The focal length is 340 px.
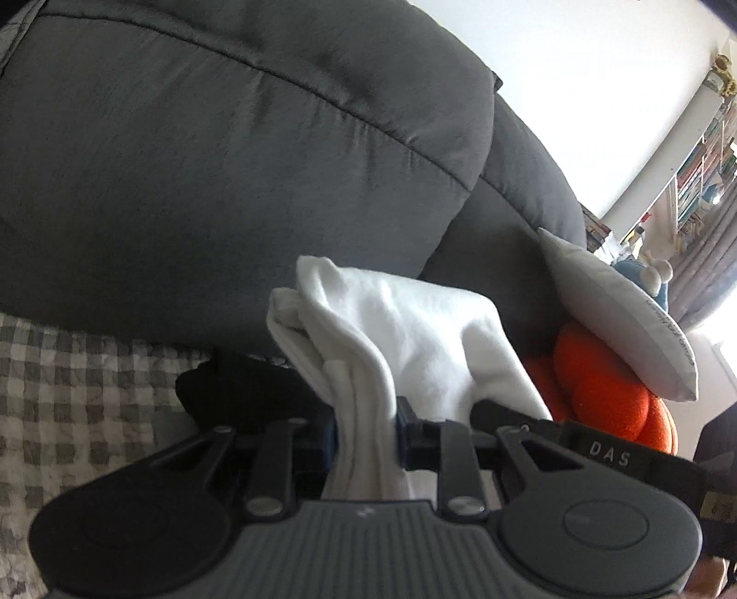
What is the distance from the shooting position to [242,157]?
0.804 ft

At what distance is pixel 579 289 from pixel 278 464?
566 mm

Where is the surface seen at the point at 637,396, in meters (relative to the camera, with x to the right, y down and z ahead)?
(0.443, 0.117, 0.419)

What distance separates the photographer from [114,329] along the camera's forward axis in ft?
0.838

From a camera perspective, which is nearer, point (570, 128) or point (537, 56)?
point (537, 56)

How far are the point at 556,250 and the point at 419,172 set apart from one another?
0.307 m

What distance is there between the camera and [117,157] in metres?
0.192

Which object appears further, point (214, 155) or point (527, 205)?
point (527, 205)

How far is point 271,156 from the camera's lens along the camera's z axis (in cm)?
25.9

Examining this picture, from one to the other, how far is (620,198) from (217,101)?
1407 mm

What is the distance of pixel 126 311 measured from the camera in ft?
0.811

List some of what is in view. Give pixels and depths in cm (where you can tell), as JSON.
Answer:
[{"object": "white garment", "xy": [406, 332], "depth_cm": 16.5}, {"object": "dark garment", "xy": [240, 392]}, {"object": "orange cushion", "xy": [604, 383], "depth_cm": 44.8}, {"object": "light grey pillow", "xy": [622, 314], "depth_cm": 42.5}]

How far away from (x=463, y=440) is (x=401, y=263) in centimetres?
32.3

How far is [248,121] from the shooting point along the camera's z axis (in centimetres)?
23.8

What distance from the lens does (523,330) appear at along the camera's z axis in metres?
0.592

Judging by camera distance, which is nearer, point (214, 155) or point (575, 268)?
point (214, 155)

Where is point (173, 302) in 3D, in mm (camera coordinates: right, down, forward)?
(-163, -19, 262)

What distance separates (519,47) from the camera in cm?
46.5
